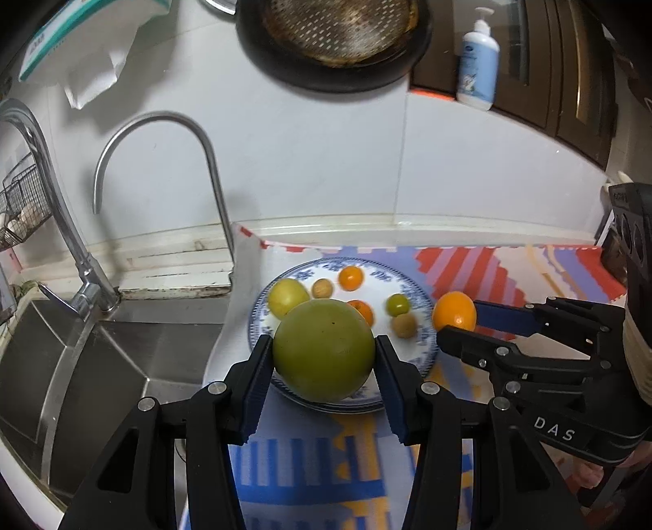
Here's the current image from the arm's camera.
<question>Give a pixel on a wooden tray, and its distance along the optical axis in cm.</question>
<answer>I can't answer that: there isn't a wooden tray in the photo.</answer>
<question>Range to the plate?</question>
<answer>about 23.8 cm</answer>
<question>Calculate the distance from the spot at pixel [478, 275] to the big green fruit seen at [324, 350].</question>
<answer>about 35.8 cm</answer>
